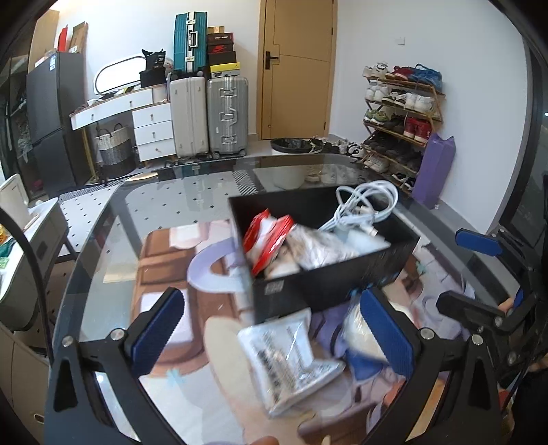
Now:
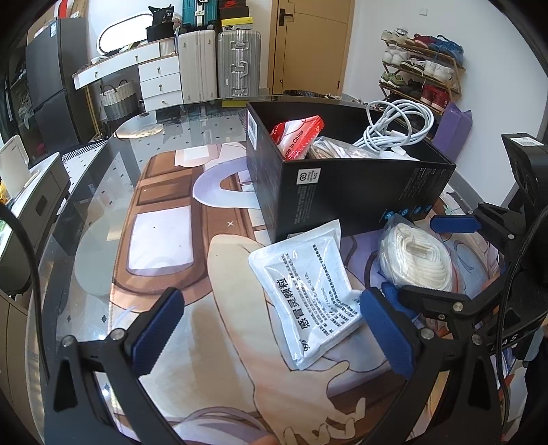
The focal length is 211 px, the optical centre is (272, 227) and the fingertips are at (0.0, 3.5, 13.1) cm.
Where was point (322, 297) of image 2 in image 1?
[292, 364]
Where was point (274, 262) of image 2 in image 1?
[256, 339]
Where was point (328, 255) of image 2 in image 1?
[298, 335]
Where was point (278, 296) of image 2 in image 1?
[259, 364]
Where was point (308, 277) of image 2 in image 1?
[282, 350]
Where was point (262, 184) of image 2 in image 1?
[244, 275]
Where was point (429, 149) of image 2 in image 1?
[396, 222]
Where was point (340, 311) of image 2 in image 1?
[306, 374]
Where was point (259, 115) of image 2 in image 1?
[237, 214]
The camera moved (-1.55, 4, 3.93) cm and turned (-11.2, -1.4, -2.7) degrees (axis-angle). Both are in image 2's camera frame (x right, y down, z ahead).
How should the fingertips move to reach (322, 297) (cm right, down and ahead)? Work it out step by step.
Same point in image 1: (292, 364)
Lens distortion: large, but it has little effect on this depth
With the camera's turn undone = (292, 364) rotated by (11.2, 1.4, 2.7) degrees = (290, 312)
Disparity in x = 290 - 322 = -32 px
Pixels from centre = 290 - 272 = 18 px
Depth = (focal length * move right - pixels from centre * move ahead) / disparity = (211 * (-1.55) - 18 * 3.93) / (-32) = (-327.05 - 70.74) / (-32) = -397.79 / (-32) = 12.4 cm
Right of the camera: about 3.1 cm
Down from the camera: about 4.4 cm
Offset = (right, down, depth) - fingertips = (3.1, 4.4, 12.4) - (0.0, 3.5, 13.1) = (3.1, 0.9, -0.7) cm
Would closing now pinch that exact spot? maybe
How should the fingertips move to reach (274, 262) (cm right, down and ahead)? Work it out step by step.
Same point in image 1: (256, 339)
Lens distortion: too large to triangulate
Depth by eye: about 13.3 cm
Right of the camera = (x - centre x) * depth / focal length = (274 - 272) * 13.3 / 211 = 0.1 cm
Down from the camera = (y - centre y) * depth / focal length = (262 - 227) * 13.3 / 211 = 2.2 cm
Offset = (right, down, depth) - fingertips = (0.1, 2.2, 13.3) - (0.0, 3.5, 13.1) = (0.1, -1.3, 0.2) cm
Would closing now pinch that exact spot? maybe
